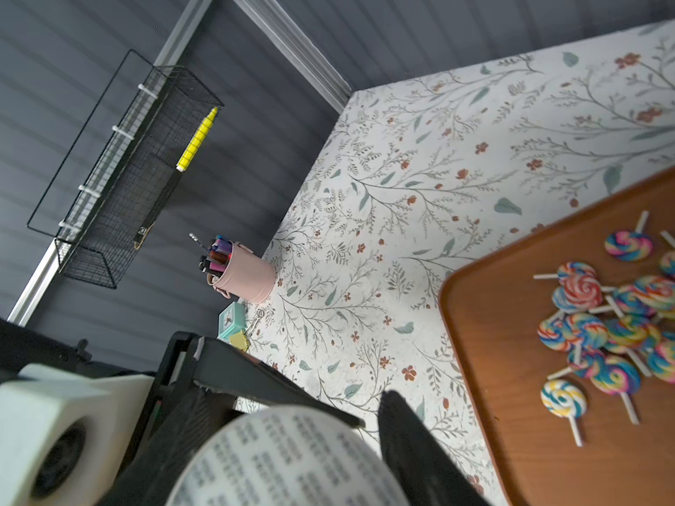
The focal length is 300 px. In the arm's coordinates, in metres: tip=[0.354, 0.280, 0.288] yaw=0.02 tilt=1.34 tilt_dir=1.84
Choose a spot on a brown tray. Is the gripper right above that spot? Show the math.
Brown tray: at (624, 457)
Going straight down, the gripper lands at: (544, 495)
Error right in the picture ≈ 0.058 m
Error up in the picture ≈ 0.016 m
Picture right, in the arm's axes = (cos(yaw), sin(yaw)) = (cos(0.02), sin(0.02)) = (1.000, 0.020)
Picture up, in the arm's axes = (-sin(yaw), cos(yaw)) = (-0.020, 1.000)
Move = error right × picture right + error up × picture up = 0.058 × (1.000, 0.020) + 0.016 × (-0.020, 1.000) = (0.058, 0.017) m
Goal = tip + move = (0.354, 0.280) + (0.058, 0.017) = (0.412, 0.297) m
Distance to move = √(0.058² + 0.017²) = 0.060 m
Lined up (within 0.02 m)? 0.060 ≥ 0.02, so no
